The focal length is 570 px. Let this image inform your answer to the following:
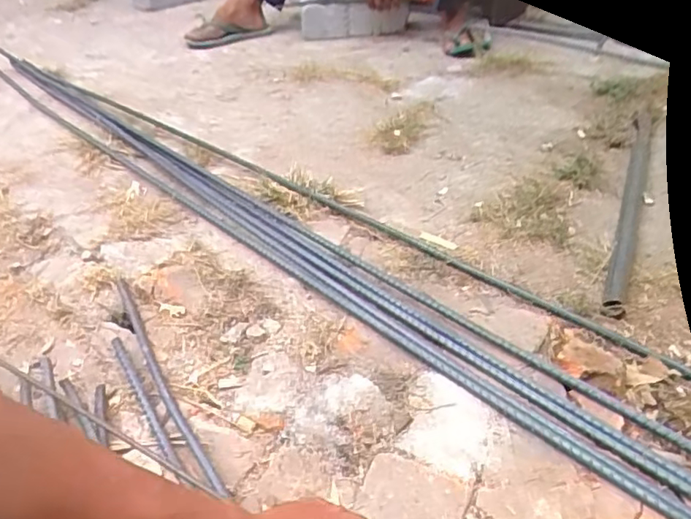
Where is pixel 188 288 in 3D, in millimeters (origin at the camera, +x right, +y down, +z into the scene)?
(-208, 38, 761)

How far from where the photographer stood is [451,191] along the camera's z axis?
3.201 ft

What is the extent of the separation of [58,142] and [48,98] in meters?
0.196

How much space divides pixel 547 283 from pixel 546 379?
6.99 inches

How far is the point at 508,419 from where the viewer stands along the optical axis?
578 mm

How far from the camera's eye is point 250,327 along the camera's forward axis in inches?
27.35

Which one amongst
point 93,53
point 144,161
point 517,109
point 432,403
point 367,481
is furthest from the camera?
point 93,53

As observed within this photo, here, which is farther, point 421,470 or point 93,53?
point 93,53

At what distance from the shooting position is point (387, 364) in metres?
0.647

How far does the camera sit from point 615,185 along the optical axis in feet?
3.118

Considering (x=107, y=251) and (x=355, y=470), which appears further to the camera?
(x=107, y=251)

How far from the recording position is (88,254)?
0.818m

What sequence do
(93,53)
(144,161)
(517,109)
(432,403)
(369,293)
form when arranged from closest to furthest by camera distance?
(432,403) → (369,293) → (144,161) → (517,109) → (93,53)

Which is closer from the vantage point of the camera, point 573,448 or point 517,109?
point 573,448

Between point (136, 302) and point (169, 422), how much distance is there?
200 millimetres

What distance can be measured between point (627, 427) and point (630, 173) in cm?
56.5

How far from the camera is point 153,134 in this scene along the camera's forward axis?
109.8 cm

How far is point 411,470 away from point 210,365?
258mm

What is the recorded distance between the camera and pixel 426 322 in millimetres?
683

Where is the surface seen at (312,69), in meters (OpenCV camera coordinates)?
(-0.095, -0.543, 1.632)

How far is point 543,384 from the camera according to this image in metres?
0.608

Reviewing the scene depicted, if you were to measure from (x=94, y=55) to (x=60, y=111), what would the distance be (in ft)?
1.129

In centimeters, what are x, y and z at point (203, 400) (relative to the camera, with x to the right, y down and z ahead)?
(-15.3, 15.2, 61.5)
